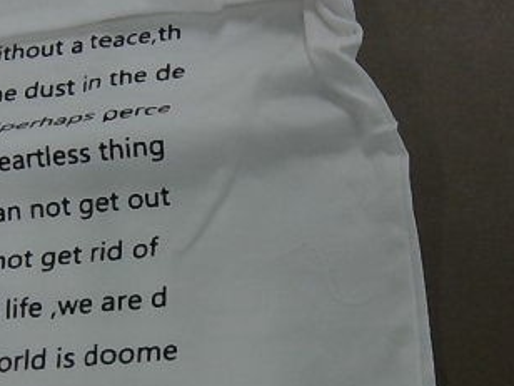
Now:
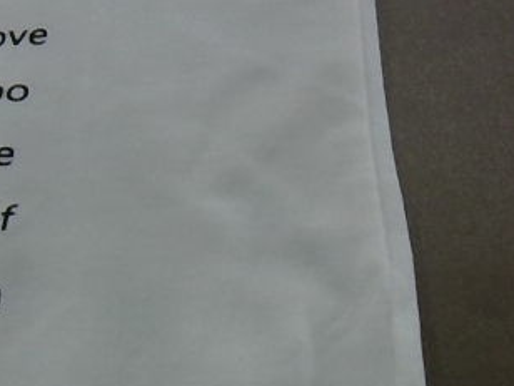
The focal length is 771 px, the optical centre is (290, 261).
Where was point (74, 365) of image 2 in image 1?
out of view
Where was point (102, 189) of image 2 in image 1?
out of view
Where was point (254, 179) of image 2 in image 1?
out of view
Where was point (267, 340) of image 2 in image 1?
out of view
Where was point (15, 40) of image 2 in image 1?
out of view
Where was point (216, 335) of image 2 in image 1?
out of view
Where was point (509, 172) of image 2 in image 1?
out of view
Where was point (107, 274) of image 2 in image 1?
out of view
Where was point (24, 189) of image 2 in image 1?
out of view
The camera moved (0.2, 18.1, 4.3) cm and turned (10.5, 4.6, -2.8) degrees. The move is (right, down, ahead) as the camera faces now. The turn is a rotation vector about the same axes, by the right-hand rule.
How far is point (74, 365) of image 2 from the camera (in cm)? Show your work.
Same point in image 1: out of view, so can't triangulate
Depth by eye ≈ 19.1 cm
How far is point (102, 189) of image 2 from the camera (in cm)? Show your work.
Same point in image 1: out of view, so can't triangulate
Depth by eye ≈ 21.4 cm
